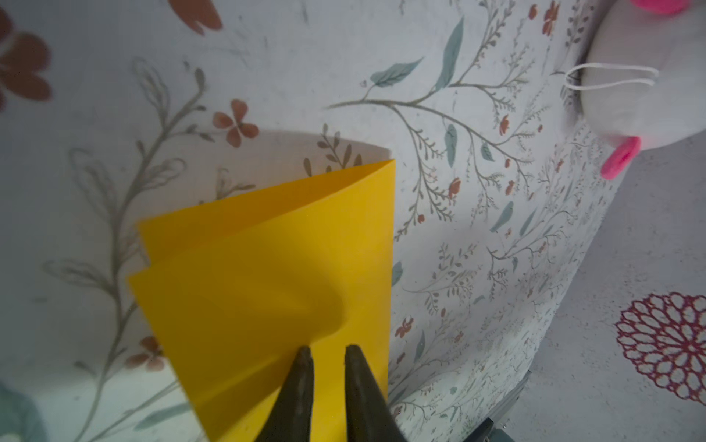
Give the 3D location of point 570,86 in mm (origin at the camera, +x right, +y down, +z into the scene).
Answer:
(181, -94, 186)

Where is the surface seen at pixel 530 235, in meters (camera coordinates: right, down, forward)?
(0.210, 0.017, 0.259)

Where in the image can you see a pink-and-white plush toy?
(630,96)

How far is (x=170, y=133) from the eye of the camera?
6.6cm

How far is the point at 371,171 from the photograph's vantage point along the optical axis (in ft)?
0.344

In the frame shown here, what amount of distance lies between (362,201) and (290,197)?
0.032 metres

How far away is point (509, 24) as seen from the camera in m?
0.128

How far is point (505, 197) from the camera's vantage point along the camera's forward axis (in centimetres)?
19.4

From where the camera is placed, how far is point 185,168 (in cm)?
7.0

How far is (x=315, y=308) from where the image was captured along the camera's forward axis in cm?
10.3

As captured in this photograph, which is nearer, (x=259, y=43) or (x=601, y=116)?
(x=259, y=43)

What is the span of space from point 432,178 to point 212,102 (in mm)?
110

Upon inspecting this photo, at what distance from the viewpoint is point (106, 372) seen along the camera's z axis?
0.250 ft

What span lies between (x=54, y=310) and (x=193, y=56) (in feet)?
0.236

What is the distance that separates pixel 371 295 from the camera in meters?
0.128

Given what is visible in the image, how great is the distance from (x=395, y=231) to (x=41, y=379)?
13.5cm

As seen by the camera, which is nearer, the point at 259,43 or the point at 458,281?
the point at 259,43
